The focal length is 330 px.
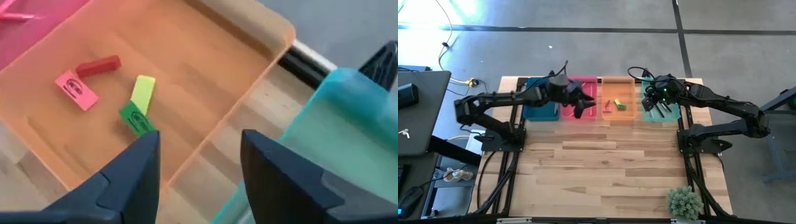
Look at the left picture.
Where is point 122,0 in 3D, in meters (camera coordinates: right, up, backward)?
(-0.090, 0.131, -0.370)

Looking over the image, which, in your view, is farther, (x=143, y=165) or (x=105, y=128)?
(x=105, y=128)

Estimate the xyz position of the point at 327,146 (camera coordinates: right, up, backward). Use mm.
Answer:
(133, -36, -354)

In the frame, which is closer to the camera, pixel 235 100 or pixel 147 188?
pixel 147 188

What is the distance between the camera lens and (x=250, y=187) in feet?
0.324

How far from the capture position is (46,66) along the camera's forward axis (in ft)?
1.107

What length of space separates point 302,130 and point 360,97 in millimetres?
65

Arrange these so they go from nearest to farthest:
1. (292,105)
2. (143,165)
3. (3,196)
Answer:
(143,165), (3,196), (292,105)

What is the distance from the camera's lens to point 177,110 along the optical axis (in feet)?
1.170

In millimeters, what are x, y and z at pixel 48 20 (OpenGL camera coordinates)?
(-162, 98, -334)

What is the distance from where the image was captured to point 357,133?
361mm

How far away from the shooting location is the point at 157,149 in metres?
0.092

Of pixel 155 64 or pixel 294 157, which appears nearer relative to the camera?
pixel 294 157

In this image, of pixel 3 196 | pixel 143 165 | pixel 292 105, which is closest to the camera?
pixel 143 165

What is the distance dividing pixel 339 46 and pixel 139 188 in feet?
5.035

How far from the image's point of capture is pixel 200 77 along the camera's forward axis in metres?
0.373

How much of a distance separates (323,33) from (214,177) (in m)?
1.310

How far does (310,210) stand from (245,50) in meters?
0.336

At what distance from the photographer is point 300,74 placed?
37.7cm

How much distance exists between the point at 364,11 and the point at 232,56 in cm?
140.8

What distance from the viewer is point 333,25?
148.1cm

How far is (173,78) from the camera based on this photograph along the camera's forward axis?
37.1 centimetres

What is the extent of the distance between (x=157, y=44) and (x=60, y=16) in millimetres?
113
